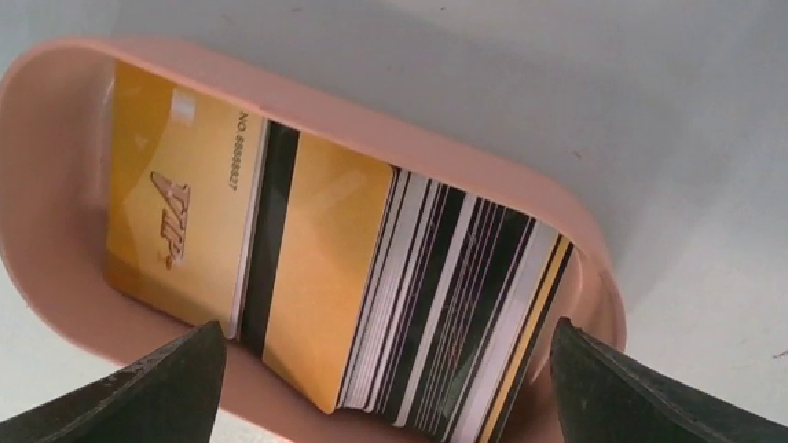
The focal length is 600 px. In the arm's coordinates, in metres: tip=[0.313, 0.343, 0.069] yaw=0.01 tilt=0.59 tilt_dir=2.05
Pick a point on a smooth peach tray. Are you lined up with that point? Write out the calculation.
Smooth peach tray: at (48, 134)
Where the gripper would land: (410, 299)
Offset right in the image ≈ -0.119 m
Offset up in the image ≈ 0.042 m
Image right, in the arm's axes = (cos(yaw), sin(yaw)) = (cos(0.01), sin(0.01)) = (1.000, 0.010)
Image up, in the arm's axes = (-sin(yaw), cos(yaw)) = (-0.010, 1.000)
Move = offset right × image right + offset up × image up = -0.119 × (1.000, 0.010) + 0.042 × (-0.010, 1.000) = (-0.119, 0.041) m
Goal = tip + move = (0.313, 0.343) + (-0.119, 0.041) = (0.194, 0.384) m
Distance to move = √((-0.119)² + 0.041²) = 0.126 m
Lined up (within 0.02 m)? 0.126 ≥ 0.02, so no
